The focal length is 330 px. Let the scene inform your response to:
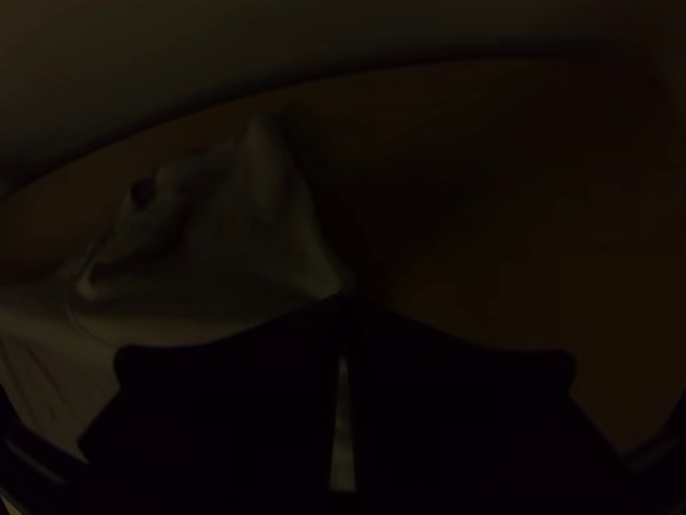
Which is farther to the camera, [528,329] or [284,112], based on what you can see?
[284,112]

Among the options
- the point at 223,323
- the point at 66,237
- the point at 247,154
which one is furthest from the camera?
the point at 66,237

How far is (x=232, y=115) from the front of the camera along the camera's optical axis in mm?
204

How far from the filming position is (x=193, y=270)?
6.70 inches

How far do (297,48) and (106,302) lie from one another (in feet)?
0.74

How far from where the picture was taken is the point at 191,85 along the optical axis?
22.0 cm

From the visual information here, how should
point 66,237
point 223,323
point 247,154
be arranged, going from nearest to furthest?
point 223,323 → point 247,154 → point 66,237

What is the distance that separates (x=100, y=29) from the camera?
134 mm

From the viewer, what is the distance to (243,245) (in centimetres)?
16.7

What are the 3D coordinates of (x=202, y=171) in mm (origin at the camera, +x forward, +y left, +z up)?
(175, 83, 49)

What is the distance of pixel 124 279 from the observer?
0.569 feet

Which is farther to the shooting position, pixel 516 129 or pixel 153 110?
pixel 153 110

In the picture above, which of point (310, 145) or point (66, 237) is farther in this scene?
point (66, 237)

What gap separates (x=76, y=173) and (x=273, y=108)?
0.21 metres

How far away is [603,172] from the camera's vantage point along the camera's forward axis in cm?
16.3

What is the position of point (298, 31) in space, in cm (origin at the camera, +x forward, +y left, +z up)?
(18.9, 3.2, 15.7)

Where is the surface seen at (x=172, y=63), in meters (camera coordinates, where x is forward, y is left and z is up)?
(0.191, 0.131, 0.143)

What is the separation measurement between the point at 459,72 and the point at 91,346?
32.2cm

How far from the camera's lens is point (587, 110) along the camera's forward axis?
168 millimetres

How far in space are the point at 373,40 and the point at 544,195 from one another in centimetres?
16.4

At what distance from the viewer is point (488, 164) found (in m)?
0.18

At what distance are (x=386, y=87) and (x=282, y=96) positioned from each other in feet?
0.23

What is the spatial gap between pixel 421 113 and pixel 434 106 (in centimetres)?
1.1
